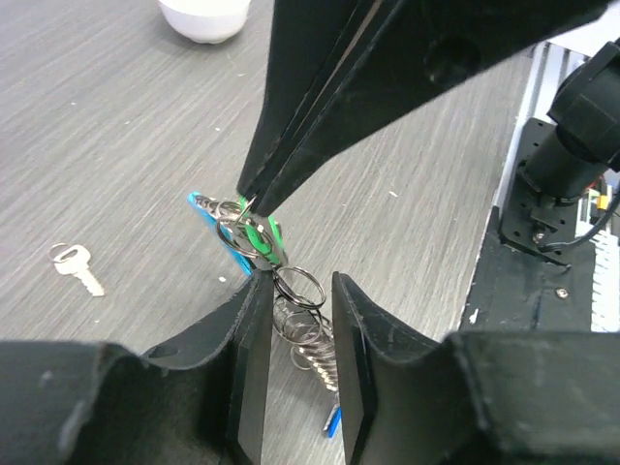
the green key at x=257, y=238 lateral offset from jaws: 1.8 cm left
the green key at x=257, y=238 axial distance ahead of gripper: 1.3 cm
hand lateral shift for the plain silver key at x=77, y=266: 18.1 cm left
the plain silver key at x=77, y=266 offset from the gripper tips along pointing direction: 9.1 cm
